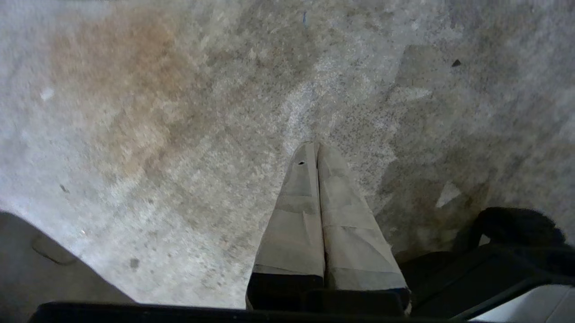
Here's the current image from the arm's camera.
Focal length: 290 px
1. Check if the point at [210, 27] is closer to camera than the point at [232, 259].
Yes
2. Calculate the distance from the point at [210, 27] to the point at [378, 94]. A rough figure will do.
Around 290 millimeters
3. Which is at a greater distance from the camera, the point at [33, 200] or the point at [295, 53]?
The point at [33, 200]
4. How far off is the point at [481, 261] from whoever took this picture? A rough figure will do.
Around 322 millimeters
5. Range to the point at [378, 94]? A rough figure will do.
Around 471 millimeters
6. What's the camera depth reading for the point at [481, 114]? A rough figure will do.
Around 468 millimeters
